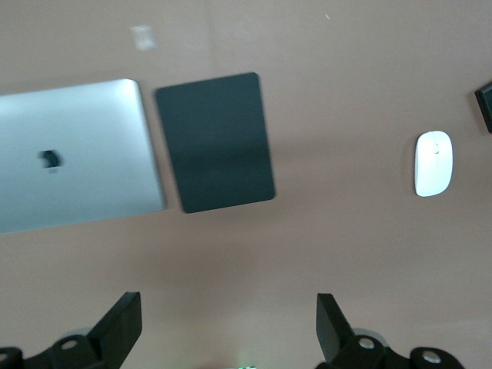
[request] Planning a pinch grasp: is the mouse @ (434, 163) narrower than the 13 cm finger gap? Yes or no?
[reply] Yes.
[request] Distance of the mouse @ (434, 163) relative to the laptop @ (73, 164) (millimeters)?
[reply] They're about 587 mm apart.
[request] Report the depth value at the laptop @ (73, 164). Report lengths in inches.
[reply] 18.3 in or so.
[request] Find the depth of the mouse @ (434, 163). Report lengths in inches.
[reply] It's about 19.4 in away.
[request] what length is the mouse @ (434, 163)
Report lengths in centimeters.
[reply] It's 11.4 cm long.
